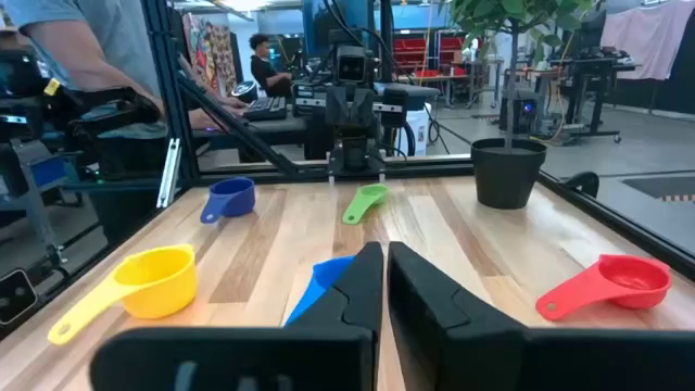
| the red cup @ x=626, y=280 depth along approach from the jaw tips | 9 inches |
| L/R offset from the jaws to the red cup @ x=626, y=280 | Right by 11 inches |
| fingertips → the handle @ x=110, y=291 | 13 inches |
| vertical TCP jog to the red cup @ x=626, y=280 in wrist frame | Down by 6 inches |
